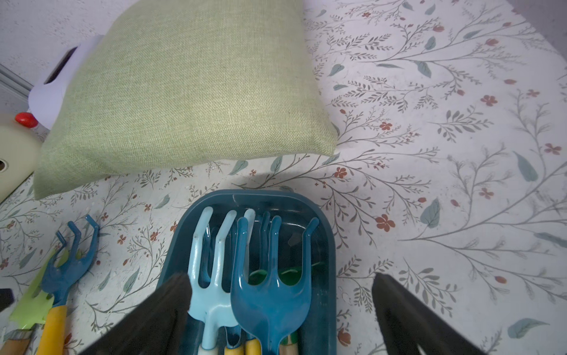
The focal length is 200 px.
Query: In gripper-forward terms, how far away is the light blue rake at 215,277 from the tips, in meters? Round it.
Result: ~0.07 meters
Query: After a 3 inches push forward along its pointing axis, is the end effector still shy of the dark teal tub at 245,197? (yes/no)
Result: yes
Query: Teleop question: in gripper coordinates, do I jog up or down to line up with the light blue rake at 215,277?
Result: down
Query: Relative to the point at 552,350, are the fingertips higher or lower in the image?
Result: higher
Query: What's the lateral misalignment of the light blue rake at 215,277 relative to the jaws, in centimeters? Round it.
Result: left by 6 centimeters
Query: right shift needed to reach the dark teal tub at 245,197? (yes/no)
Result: no
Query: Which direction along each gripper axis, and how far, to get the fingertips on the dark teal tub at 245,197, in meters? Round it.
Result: left by 0.04 meters; down by 0.03 meters; forward by 0.12 meters
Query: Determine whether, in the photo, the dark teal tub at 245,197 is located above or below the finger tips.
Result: above
